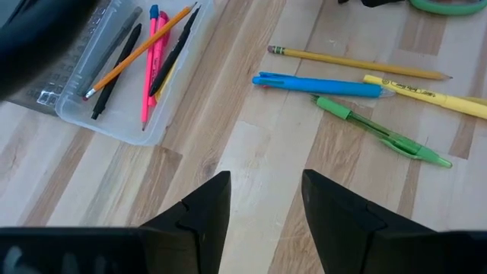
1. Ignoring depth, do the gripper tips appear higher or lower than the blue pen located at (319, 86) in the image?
Lower.
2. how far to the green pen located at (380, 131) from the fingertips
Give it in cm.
Approximately 18.1 cm.
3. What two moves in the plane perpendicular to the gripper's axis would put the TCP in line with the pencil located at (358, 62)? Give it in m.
0.111 m to the right, then 0.043 m up.
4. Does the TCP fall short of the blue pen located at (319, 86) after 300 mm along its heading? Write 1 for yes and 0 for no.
0
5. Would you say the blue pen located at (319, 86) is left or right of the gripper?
Right.
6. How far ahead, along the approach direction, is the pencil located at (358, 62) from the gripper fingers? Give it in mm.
Approximately 181 mm.
